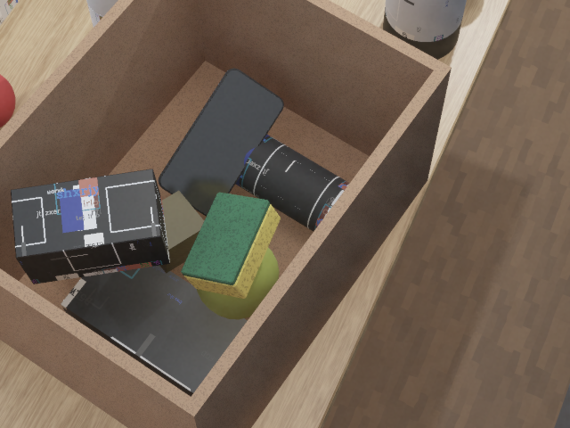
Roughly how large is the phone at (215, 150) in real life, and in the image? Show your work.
True size ≈ 13.9 cm
Edges: (185, 198), (258, 84)
Size in pixels = √((258 - 185)² + (198 - 84)²) = 135 px
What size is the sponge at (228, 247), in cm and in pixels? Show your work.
True size ≈ 9.4 cm
Edges: (210, 290), (251, 197)
Size in pixels = √((251 - 210)² + (290 - 197)²) = 102 px
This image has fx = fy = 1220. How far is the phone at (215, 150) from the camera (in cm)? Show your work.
Depth = focal length × true size / size in pixels = 1220 × 13.9 / 135 = 125.6 cm
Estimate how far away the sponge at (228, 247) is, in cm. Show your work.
Depth = focal length × true size / size in pixels = 1220 × 9.4 / 102 = 112.4 cm
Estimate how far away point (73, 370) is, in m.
1.130
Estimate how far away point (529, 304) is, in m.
2.034
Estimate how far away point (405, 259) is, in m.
2.072
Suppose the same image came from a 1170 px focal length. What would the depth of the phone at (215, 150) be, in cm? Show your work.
Depth = focal length × true size / size in pixels = 1170 × 13.9 / 135 = 120.5 cm
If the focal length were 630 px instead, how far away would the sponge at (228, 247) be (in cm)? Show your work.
Depth = focal length × true size / size in pixels = 630 × 9.4 / 102 = 58.1 cm
